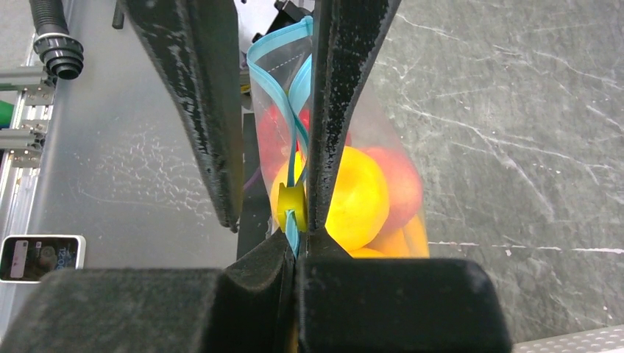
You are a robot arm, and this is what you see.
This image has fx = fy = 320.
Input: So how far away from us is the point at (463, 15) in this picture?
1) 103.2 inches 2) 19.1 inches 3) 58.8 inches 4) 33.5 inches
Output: 2
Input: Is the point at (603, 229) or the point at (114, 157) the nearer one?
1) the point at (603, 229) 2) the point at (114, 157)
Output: 1
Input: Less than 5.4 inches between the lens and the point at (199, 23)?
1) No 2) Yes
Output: 2
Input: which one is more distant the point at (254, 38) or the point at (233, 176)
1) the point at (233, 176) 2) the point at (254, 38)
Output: 2
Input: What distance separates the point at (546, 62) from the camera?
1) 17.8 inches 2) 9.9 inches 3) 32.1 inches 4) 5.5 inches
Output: 1
